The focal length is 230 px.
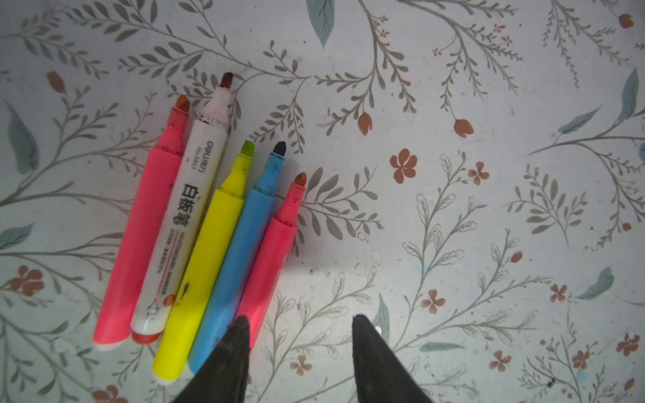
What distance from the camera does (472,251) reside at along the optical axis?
0.14 meters

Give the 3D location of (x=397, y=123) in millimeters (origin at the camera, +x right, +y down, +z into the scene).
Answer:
(52, -39, 124)

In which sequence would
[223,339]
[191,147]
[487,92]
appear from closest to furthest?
[223,339] → [191,147] → [487,92]

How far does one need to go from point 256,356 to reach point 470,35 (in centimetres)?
20.6

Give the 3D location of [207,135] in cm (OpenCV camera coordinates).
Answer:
(-4.4, -2.7, 10.4)

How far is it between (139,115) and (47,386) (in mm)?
151

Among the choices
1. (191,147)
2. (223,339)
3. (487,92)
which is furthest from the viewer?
(487,92)

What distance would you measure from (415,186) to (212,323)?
129mm

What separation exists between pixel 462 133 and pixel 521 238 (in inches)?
2.85

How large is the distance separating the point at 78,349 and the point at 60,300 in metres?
0.03

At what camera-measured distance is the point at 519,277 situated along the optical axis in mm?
139

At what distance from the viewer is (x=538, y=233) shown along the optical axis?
137 mm

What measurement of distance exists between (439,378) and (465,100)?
158mm

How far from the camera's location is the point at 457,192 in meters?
0.13

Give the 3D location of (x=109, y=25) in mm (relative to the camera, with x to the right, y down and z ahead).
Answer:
(-93, -79, 109)

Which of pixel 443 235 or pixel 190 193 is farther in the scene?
pixel 443 235

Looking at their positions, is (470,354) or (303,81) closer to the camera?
(303,81)

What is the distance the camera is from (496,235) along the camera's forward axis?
135 millimetres

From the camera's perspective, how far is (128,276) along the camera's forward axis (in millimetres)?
108

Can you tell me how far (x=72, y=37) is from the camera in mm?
108

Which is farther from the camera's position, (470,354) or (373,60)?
(470,354)

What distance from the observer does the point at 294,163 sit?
0.401ft

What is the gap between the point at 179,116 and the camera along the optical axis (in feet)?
0.35
